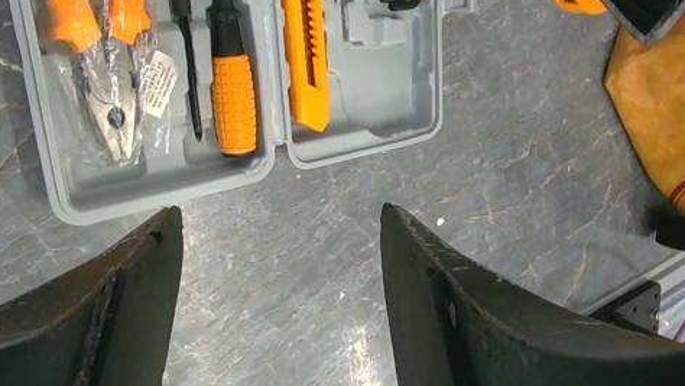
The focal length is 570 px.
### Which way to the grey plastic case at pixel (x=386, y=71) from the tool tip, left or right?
right

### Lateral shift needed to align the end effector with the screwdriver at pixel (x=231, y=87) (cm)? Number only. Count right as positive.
-2.7

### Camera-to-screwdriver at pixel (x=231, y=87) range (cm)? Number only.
29.7

